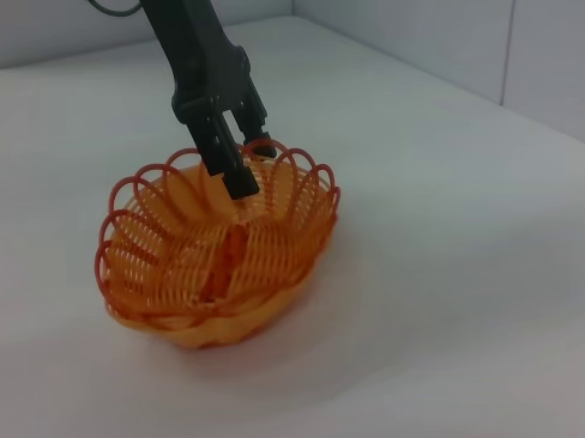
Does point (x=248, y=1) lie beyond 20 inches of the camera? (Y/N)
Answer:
Y
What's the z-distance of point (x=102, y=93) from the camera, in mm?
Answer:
711 millimeters
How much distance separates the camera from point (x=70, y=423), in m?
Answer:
0.334 meters
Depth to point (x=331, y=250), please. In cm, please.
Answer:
44.6 centimeters
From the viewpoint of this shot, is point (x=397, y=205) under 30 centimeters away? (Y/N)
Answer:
N
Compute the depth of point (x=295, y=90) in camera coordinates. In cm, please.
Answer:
69.1 centimeters
